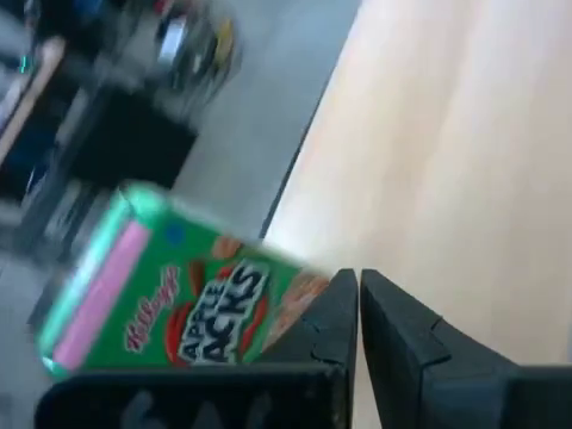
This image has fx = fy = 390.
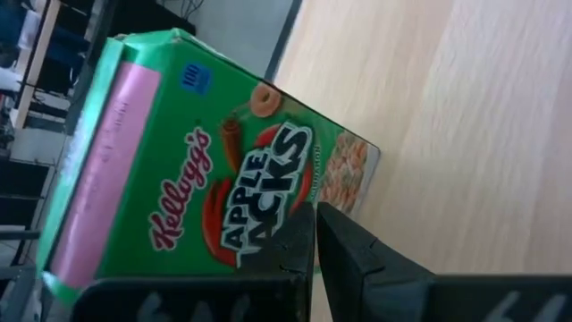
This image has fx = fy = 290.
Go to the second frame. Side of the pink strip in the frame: left.
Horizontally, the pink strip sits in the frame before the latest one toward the left.
